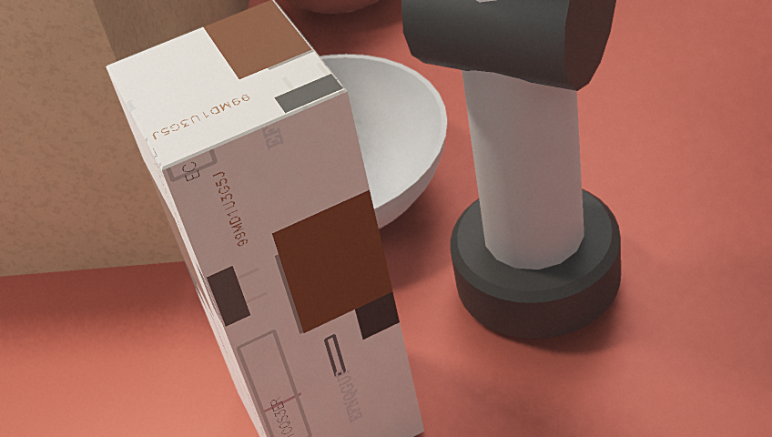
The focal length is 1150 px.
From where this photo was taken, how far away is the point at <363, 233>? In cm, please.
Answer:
44.5
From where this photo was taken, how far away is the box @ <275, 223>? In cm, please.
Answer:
42.1
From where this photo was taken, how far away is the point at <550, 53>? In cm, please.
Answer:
44.5
